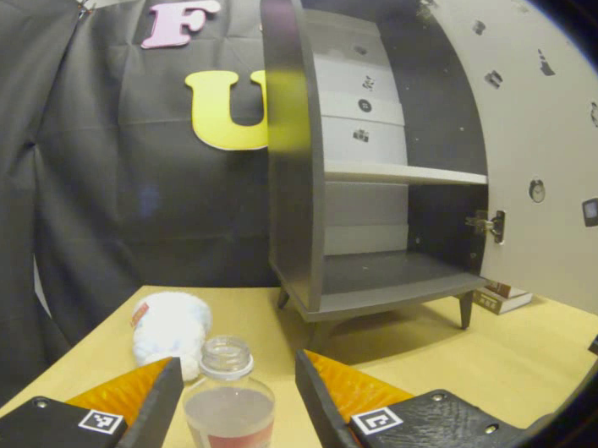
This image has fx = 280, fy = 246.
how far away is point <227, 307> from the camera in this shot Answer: The z-distance from the camera to point <227, 307> is 637 millimetres.
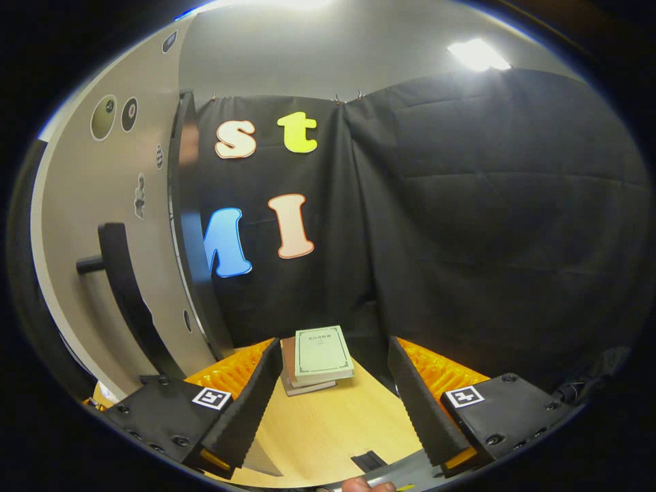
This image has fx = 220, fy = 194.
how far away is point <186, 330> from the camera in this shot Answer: The z-distance from the camera to point <186, 330> is 295 millimetres.
